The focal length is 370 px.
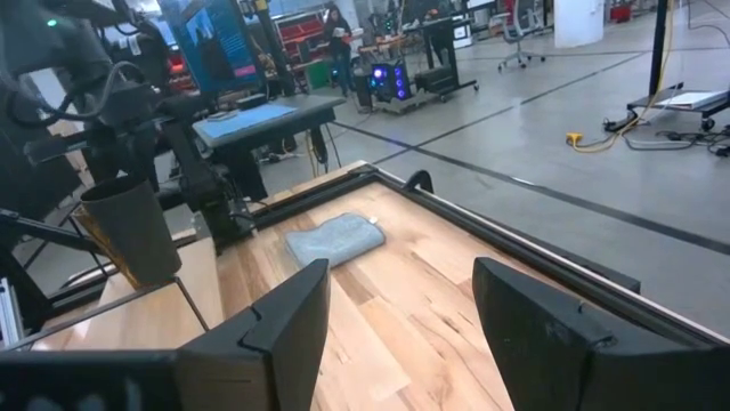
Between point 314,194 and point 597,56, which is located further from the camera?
point 597,56

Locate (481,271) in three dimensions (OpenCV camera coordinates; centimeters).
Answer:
(3.1, 1.7, 10.0)

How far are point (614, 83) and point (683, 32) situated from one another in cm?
147.0

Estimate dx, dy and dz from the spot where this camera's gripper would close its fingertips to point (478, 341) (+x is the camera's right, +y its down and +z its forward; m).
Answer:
(0.118, 0.135, 0.312)

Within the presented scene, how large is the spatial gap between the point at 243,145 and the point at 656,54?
3272mm

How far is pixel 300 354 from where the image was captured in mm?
77

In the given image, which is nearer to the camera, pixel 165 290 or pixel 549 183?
pixel 165 290

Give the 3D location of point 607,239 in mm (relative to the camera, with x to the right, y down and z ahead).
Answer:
(1198, 158, 1824)

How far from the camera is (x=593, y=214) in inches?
79.81

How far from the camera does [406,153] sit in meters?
3.510

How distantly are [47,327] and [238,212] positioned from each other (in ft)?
1.303

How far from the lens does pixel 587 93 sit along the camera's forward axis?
3.746 m

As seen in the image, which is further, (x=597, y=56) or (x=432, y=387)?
(x=597, y=56)

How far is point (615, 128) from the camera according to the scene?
2875 mm

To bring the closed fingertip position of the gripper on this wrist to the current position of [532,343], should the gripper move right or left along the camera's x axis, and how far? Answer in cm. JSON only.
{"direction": "right", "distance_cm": 2.3}

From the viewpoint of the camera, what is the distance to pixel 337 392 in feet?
1.343

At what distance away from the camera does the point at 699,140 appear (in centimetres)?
241.9

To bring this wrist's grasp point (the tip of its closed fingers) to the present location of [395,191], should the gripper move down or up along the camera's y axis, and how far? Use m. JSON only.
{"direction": "up", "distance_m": 0.054}

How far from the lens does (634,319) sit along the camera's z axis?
1.284 ft

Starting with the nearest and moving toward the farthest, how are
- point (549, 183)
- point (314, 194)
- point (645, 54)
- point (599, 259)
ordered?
point (314, 194)
point (599, 259)
point (549, 183)
point (645, 54)

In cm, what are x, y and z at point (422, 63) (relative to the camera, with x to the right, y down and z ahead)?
(75.4, -191.8, 493.2)

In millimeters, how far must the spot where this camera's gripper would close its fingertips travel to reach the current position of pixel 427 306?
404

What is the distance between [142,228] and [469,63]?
587.1 cm

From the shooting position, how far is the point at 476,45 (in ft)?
19.076

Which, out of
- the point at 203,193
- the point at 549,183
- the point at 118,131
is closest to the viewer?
the point at 118,131

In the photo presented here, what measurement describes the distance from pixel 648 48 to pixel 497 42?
201.7cm

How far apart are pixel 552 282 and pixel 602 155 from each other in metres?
2.580
